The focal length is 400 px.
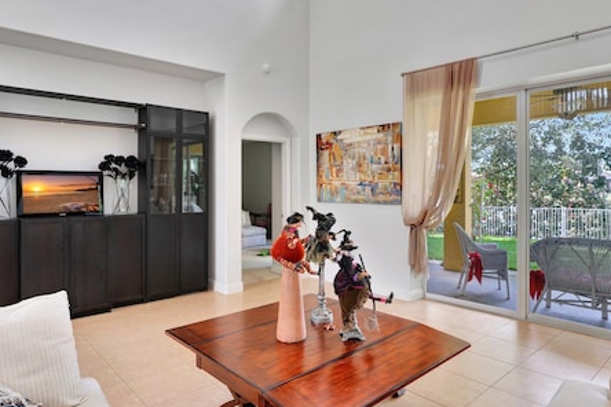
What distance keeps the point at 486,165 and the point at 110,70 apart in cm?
450

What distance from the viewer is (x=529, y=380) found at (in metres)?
2.83

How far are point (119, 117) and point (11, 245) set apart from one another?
72.5 inches

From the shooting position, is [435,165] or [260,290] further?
[260,290]

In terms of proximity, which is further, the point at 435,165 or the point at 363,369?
the point at 435,165

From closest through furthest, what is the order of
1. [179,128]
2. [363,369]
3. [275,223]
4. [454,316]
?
[363,369]
[454,316]
[179,128]
[275,223]

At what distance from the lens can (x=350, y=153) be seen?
5.36 metres

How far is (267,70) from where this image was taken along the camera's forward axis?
18.0 ft

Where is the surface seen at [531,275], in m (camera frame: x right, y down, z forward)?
(2.33, 0.74, 4.03)

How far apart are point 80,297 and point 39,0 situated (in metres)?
3.00

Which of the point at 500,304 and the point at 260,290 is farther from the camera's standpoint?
the point at 260,290

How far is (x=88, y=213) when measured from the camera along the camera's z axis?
460 cm

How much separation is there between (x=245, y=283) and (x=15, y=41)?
3.85m

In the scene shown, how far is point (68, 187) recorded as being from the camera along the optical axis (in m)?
4.58

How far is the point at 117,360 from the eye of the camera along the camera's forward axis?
328 centimetres

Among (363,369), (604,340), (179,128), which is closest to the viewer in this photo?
(363,369)

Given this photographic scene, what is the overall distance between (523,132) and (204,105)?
4.02 meters

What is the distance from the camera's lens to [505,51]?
3809 mm

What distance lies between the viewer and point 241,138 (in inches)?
213

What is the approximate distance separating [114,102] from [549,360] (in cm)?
505

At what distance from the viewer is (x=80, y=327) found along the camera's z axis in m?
4.05

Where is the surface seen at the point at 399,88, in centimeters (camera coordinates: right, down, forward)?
(115, -140, 476)

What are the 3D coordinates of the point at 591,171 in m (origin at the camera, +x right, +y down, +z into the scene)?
(2.68, -0.31, 3.62)
